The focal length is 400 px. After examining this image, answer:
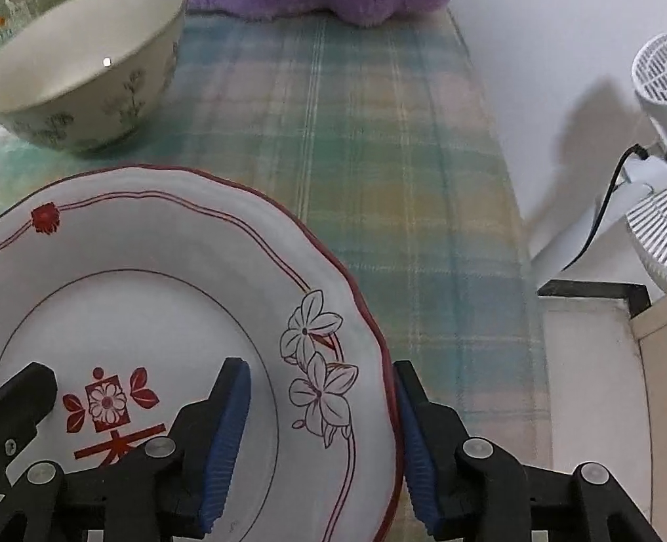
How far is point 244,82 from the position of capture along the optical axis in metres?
0.225

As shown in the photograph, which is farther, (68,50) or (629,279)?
(629,279)

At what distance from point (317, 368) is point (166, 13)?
0.190 meters

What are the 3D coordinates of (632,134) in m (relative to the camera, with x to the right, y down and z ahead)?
(0.436, -0.194, 0.443)

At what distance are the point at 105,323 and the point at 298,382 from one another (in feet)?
0.236

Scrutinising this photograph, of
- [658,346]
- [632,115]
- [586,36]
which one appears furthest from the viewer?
[658,346]

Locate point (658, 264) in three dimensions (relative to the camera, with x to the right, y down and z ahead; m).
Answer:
(0.328, -0.005, 0.310)

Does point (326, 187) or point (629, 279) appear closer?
point (326, 187)

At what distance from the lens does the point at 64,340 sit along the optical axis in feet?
0.394

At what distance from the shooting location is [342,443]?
0.097 m

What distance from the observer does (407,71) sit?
236 mm

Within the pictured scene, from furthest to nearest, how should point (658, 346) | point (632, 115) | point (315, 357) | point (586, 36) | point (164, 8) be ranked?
point (658, 346)
point (632, 115)
point (586, 36)
point (164, 8)
point (315, 357)

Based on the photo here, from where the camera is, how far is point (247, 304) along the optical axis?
12.3 cm

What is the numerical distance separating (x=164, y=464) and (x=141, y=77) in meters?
0.159

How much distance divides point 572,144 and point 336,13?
406 mm

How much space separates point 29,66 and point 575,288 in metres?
1.125

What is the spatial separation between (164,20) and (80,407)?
7.30 inches

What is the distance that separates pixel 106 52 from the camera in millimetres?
189

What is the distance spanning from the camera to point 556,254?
1.507ft

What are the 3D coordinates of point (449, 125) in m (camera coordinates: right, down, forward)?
(0.067, -0.083, 0.215)

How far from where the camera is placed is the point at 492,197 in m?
0.193

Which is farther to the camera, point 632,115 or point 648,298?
point 648,298

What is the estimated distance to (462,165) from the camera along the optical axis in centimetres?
20.1
